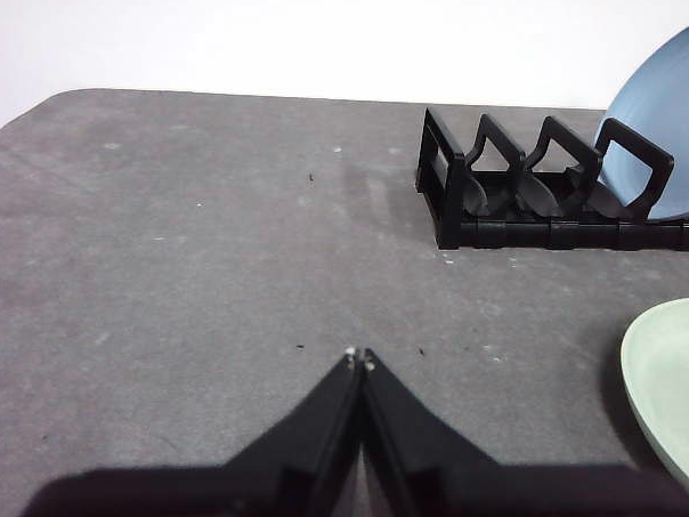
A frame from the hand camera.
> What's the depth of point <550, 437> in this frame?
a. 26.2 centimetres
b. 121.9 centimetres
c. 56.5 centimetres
a.
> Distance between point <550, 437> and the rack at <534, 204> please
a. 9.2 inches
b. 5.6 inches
a.
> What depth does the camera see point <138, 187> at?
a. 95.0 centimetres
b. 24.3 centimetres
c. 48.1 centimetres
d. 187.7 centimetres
c.
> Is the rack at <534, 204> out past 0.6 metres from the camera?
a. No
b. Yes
a.
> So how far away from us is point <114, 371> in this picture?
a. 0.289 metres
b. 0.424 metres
a.
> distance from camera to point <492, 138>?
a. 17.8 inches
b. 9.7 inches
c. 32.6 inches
a.
